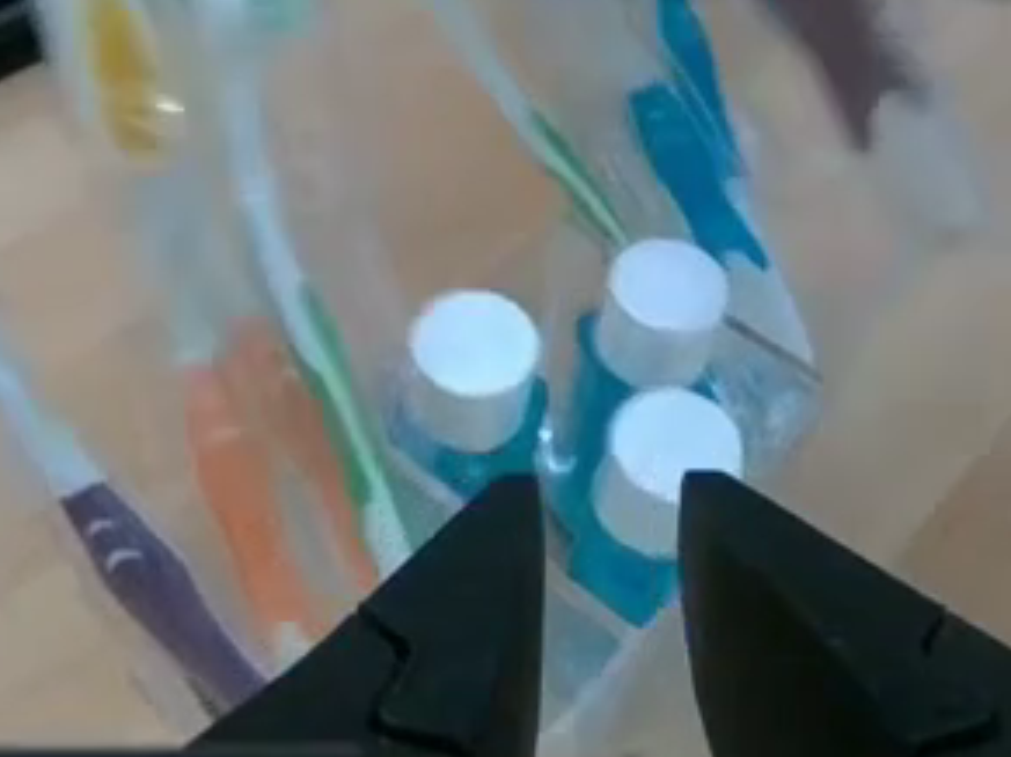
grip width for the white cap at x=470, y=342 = 21 mm
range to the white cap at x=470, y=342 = 199 mm
